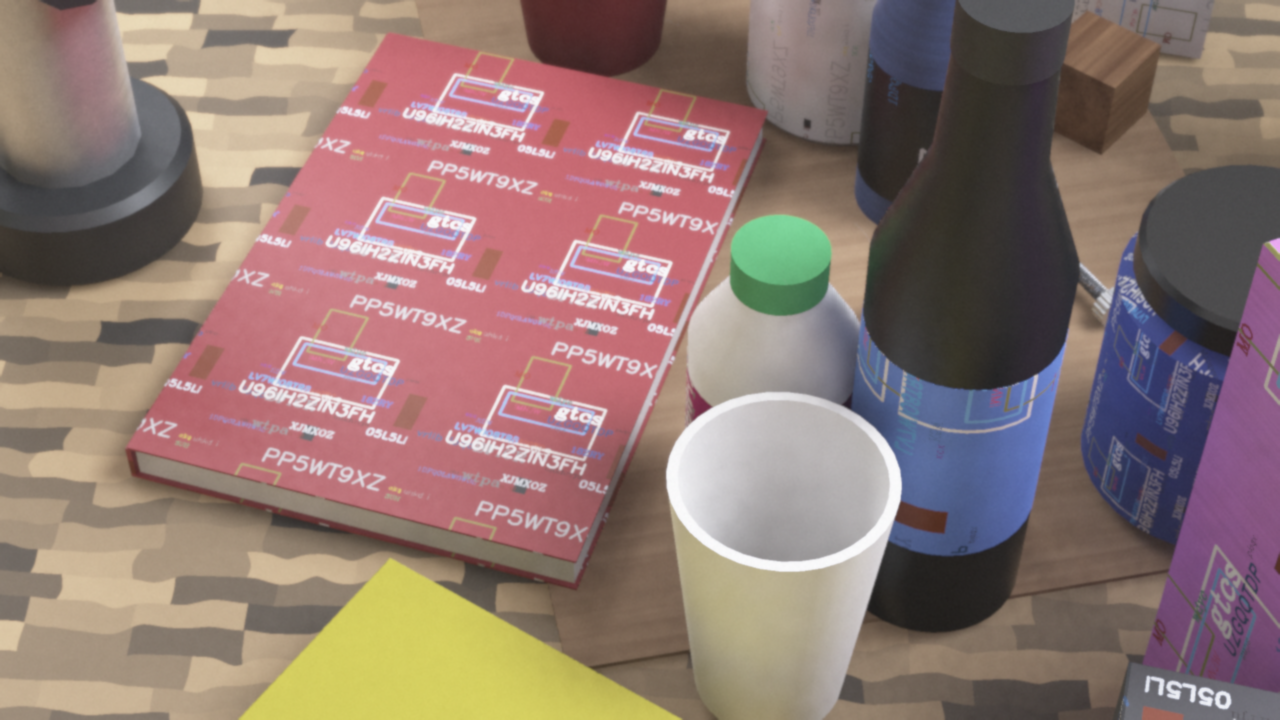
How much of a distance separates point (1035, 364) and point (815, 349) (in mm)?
70

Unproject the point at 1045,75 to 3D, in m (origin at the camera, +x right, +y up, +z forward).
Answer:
(0.104, 0.073, 0.570)

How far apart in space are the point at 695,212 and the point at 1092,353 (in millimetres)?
154

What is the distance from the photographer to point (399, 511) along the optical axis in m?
0.73

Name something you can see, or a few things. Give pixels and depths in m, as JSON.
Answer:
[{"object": "cup", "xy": [778, 509], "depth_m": 0.684}, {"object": "book", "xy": [460, 309], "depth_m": 0.792}]

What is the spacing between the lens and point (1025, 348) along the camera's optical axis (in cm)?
62.3

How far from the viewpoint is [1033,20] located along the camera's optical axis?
0.56 metres

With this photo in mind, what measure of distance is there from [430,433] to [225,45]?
0.822 ft

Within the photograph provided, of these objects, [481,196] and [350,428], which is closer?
[350,428]

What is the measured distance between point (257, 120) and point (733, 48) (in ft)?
0.64

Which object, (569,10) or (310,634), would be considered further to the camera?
(569,10)

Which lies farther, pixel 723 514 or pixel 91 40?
pixel 91 40

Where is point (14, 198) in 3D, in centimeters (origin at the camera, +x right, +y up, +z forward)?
(-22.6, 5.8, 80.5)

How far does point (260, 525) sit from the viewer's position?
0.75m

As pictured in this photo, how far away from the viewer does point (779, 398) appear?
0.66 m

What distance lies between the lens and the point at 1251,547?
619mm

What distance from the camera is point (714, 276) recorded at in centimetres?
82.6

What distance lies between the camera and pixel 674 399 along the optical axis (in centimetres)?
78.4
